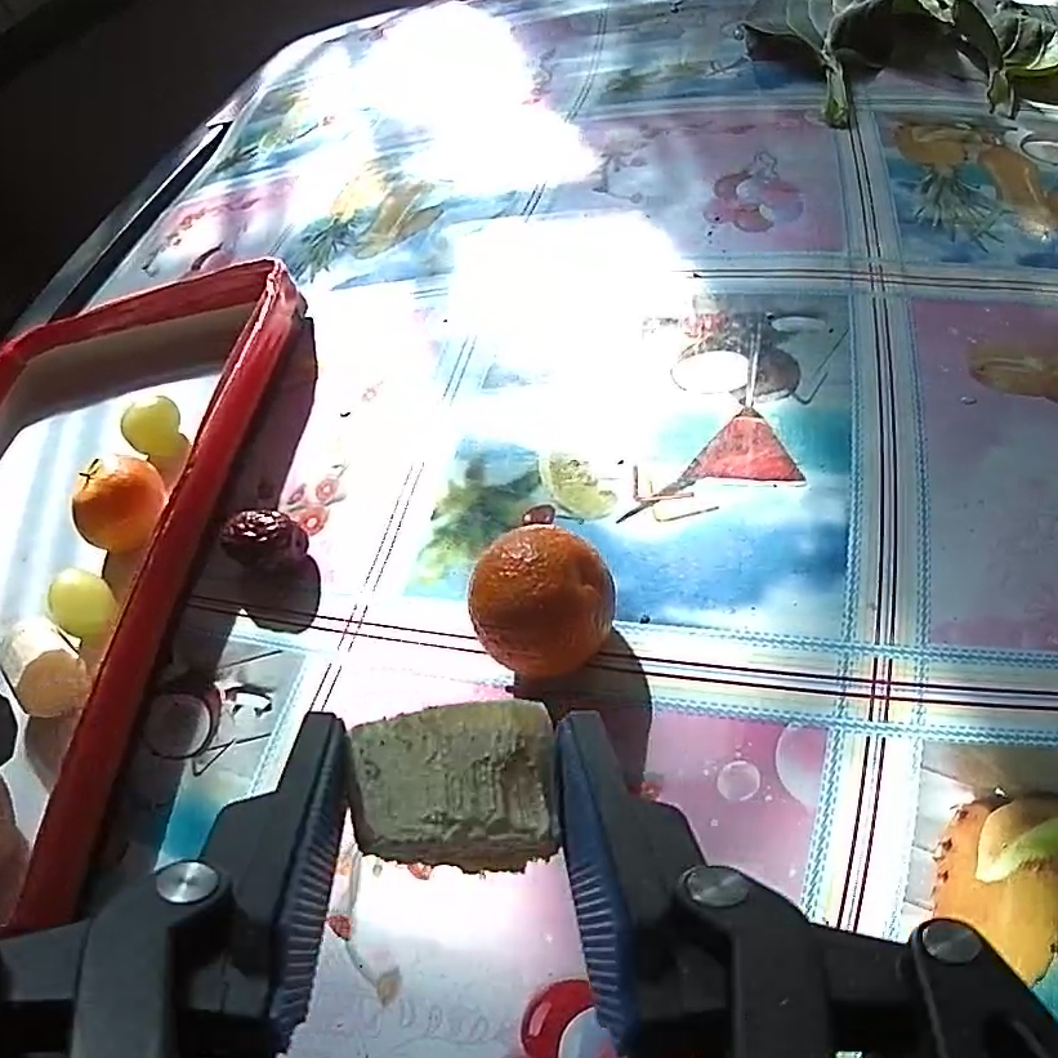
If columns are counted from the image's right edge, is the orange at pixel x=536, y=588's column number minus the green grape at pixel x=79, y=599's negative or positive?
A) negative
B) positive
A

Relative to the green grape at pixel x=79, y=599, is steering to the left a move away from or toward it?
A) toward
B) away from
A

